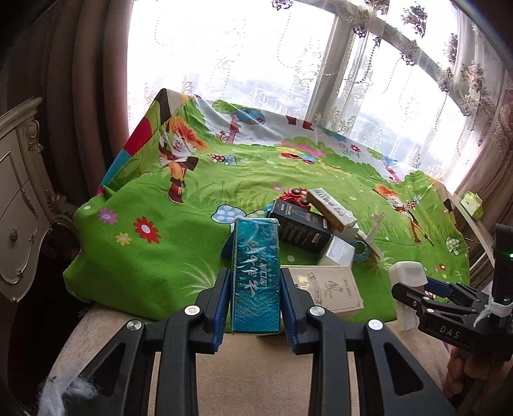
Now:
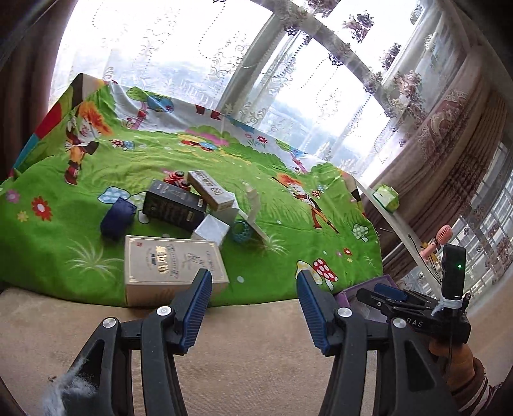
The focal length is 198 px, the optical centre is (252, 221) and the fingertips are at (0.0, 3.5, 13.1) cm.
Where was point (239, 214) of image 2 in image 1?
[358, 233]
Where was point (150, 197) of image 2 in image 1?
[275, 219]
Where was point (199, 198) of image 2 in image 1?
[323, 219]
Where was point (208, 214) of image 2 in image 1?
[334, 236]
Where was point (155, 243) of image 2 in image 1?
[296, 272]
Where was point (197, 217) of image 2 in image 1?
[323, 239]
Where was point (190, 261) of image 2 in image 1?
[330, 289]
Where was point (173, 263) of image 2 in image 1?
[316, 293]
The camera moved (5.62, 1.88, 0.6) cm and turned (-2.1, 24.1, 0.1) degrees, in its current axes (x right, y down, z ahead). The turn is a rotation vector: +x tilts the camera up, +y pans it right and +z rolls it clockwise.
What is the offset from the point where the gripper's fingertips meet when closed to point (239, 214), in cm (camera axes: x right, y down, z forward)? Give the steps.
In image 1: (358, 233)
Lens distortion: too large to triangulate
Estimated depth ≈ 30.9 cm
Right of the camera = (x − centre x) × depth ÷ focal length = (239 − 252) × 30.9 ÷ 198 = -2.0 cm
Down from the camera = (y − centre y) × depth ÷ focal length = (214 − 221) × 30.9 ÷ 198 = -1.1 cm
From the fingertips = (right, down, depth) − fingertips = (-2.0, -1.1, 30.9) − (0.0, 3.5, 13.1) = (-2.0, -4.6, 17.8) cm
Between the fingers? no
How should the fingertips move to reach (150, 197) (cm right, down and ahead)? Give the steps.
In image 1: (275, 219)
Lens distortion: too large to triangulate
Estimated depth ≈ 22.7 cm
Right of the camera ≈ -13.1 cm
Down from the camera ≈ -3.0 cm
From the fingertips = (right, down, depth) − fingertips = (-13.1, -3.0, 22.7) − (0.0, 3.5, 13.1) = (-13.1, -6.5, 9.6) cm
Between the fingers? no
